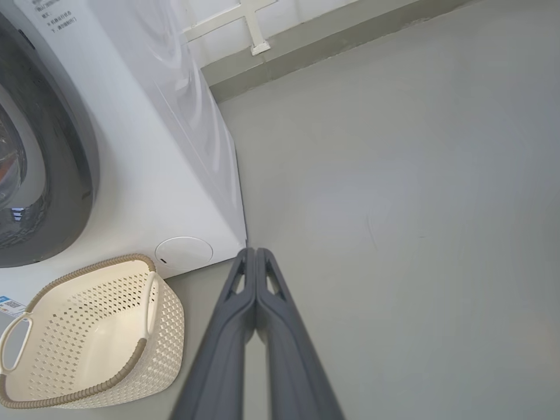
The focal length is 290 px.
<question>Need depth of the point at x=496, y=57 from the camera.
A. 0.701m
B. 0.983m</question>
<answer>A</answer>
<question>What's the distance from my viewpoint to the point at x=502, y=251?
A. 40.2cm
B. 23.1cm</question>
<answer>A</answer>
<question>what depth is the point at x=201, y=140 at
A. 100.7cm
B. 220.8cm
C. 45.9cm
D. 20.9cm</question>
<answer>C</answer>
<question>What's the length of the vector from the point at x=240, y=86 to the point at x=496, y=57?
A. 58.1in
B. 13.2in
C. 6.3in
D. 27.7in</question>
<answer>D</answer>
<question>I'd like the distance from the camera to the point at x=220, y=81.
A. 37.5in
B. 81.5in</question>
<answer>A</answer>
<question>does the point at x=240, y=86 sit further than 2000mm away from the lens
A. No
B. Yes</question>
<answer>A</answer>
